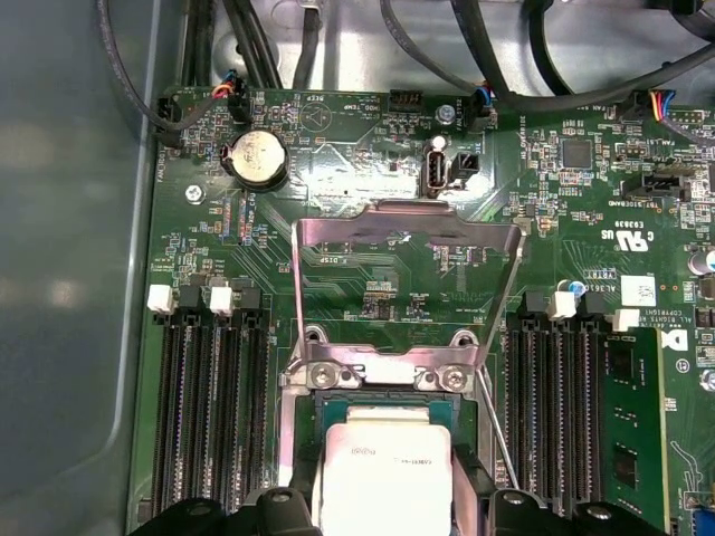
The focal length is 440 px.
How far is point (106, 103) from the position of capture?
0.140 meters

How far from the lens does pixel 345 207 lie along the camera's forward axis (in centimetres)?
16.8

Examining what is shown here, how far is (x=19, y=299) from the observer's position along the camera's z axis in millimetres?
106

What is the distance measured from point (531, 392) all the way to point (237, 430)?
0.347 ft

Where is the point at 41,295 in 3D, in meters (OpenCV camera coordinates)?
(-0.082, 0.006, 0.114)

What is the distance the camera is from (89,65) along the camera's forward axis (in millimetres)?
131

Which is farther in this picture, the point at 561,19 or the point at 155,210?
the point at 561,19

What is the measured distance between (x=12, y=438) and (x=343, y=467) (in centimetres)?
8.9

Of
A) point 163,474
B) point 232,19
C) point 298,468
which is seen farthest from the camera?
point 232,19

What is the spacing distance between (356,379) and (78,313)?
0.090 metres

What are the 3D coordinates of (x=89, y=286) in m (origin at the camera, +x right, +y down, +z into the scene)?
(-0.082, 0.004, 0.134)

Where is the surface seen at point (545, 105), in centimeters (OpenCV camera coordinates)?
(7.0, -6.3, 16.4)

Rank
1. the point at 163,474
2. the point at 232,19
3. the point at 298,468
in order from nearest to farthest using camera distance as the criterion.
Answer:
the point at 298,468 → the point at 163,474 → the point at 232,19

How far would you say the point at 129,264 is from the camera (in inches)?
6.17

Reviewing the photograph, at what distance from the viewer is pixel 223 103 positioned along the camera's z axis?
0.171 metres

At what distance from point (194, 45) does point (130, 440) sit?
0.531 feet

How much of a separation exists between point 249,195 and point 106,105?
5.4 centimetres

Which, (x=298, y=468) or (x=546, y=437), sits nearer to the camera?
(x=298, y=468)

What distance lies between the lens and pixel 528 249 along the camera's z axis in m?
0.167

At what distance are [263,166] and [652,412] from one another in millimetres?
152

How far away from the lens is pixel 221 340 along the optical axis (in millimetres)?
157

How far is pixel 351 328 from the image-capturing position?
162mm
